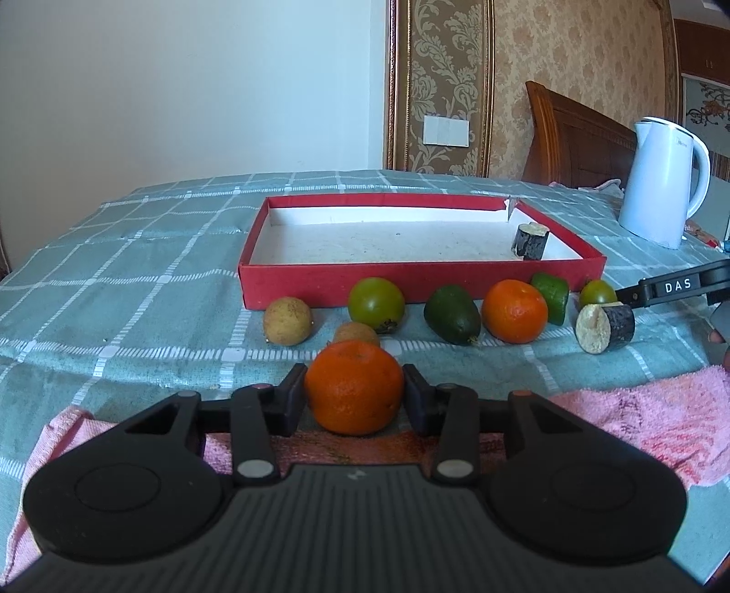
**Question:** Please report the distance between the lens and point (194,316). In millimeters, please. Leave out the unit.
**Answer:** 218

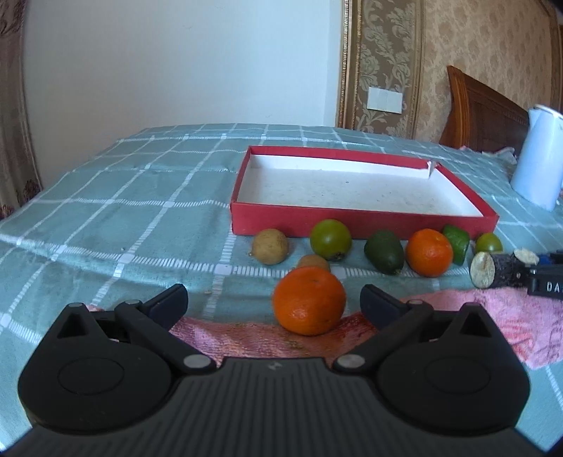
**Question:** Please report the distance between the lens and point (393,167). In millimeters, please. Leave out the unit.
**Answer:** 391

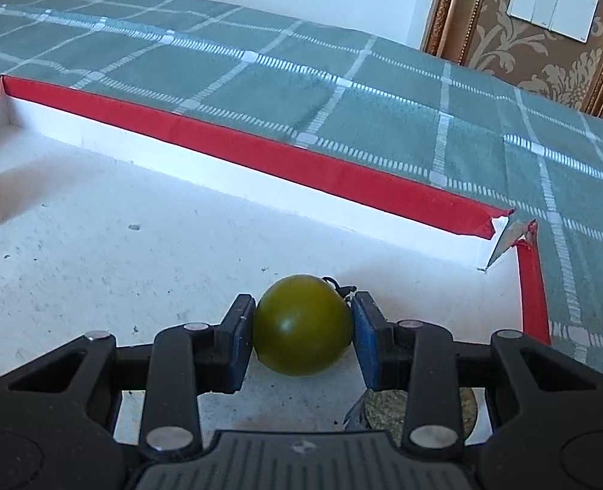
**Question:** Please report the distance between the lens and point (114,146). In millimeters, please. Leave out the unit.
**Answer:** 232

